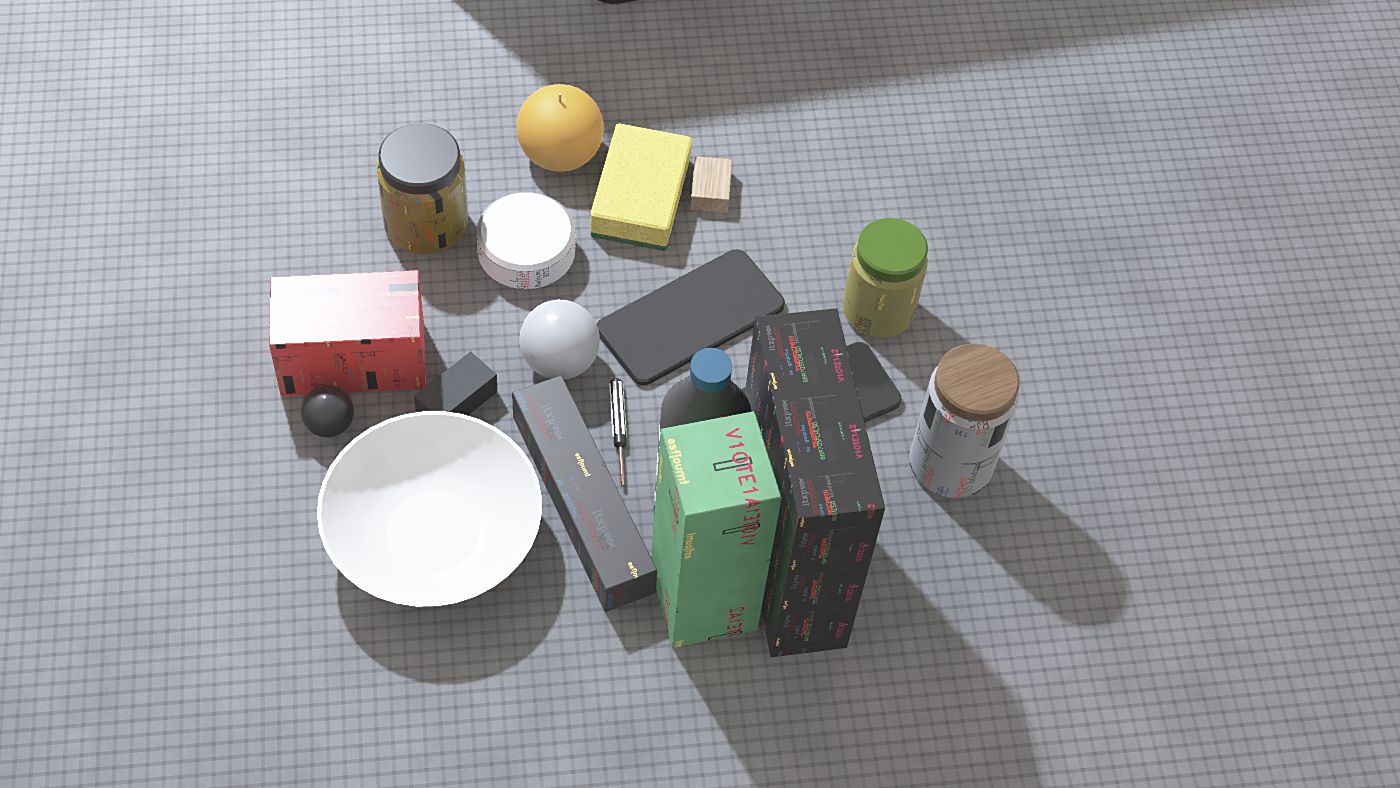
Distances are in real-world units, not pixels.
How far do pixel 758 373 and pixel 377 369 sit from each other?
352 millimetres

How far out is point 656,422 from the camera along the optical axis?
1.667 metres

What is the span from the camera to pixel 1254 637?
5.219 ft

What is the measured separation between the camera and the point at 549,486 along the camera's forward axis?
1.612 metres

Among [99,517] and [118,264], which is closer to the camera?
[99,517]

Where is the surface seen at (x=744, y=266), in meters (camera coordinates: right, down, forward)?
(0.039, -0.111, 1.748)

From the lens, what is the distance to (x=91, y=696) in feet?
4.955

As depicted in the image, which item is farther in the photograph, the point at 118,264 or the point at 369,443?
the point at 118,264

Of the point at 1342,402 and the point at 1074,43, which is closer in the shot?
the point at 1342,402

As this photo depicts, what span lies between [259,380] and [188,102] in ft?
1.027

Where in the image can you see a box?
[584, 494]

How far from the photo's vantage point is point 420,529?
1597 millimetres

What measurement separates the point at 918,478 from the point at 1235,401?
293mm

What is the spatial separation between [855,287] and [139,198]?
2.080ft

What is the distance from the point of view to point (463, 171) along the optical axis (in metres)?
1.697

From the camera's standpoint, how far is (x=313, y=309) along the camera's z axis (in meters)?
1.615

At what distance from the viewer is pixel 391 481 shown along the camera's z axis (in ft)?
5.287

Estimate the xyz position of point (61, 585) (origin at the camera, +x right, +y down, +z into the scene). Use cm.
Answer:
(-49.7, 14.9, 155.8)
